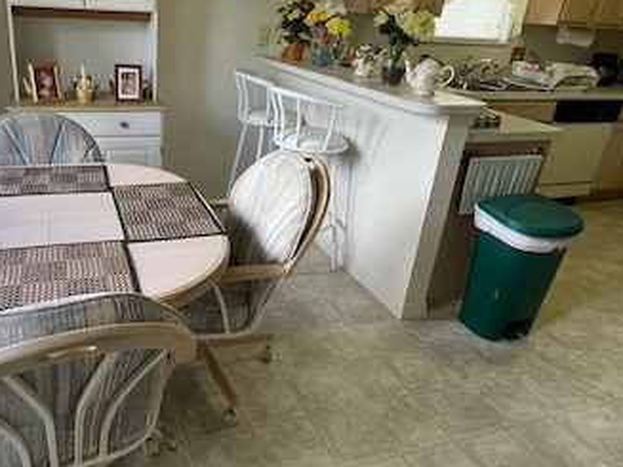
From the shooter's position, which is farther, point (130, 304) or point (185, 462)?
point (185, 462)

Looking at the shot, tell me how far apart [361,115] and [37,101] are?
192cm

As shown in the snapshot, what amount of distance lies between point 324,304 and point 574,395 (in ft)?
3.52

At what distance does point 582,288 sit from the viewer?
3191 mm

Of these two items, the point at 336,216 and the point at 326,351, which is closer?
the point at 326,351

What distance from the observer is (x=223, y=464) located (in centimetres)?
161

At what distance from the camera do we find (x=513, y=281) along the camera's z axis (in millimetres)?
2377

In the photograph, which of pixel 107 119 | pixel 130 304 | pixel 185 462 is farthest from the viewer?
pixel 107 119

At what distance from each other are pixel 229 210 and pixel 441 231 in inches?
44.5

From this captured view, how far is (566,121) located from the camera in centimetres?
406

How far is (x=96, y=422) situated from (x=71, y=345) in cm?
43

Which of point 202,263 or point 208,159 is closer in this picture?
point 202,263

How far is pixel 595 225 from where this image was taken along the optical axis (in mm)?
4186

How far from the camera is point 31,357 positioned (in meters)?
0.66

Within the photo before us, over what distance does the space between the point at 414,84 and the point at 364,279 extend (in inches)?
42.5

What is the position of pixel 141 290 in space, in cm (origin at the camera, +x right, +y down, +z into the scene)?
(-42, 14, 111)

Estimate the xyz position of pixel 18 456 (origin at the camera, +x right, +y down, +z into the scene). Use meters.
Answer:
(-0.64, 0.49, 0.95)

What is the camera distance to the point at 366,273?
2.78 m

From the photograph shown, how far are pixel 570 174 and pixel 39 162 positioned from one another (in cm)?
398

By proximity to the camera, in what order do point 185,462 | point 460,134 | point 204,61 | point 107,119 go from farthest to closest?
1. point 204,61
2. point 107,119
3. point 460,134
4. point 185,462

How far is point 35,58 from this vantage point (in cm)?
266

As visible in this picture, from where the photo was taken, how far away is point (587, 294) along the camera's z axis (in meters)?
3.14

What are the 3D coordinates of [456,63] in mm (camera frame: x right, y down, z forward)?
(1141, -1444, 4226)
